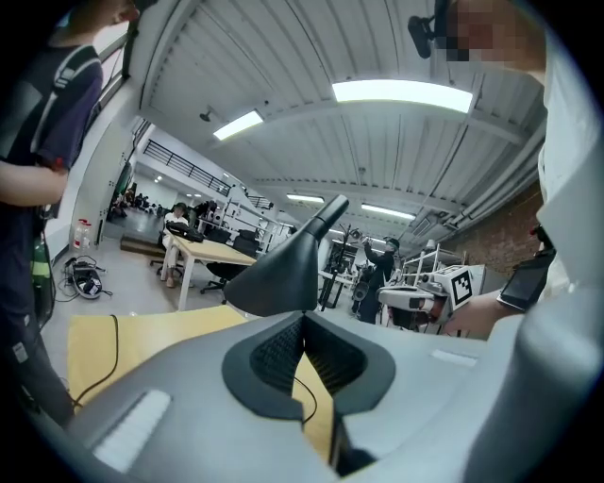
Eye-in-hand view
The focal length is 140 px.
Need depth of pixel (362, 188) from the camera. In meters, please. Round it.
2.91 meters.
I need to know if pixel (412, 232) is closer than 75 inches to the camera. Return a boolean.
false
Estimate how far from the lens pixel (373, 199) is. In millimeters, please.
Maybe 3249 millimeters.
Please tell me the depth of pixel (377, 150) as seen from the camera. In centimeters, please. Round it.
Depth: 182 centimeters.
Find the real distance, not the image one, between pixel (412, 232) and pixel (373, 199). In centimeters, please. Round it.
Around 178 centimeters, point to point.
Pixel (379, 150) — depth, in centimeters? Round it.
Roughly 180 centimeters from the viewpoint.
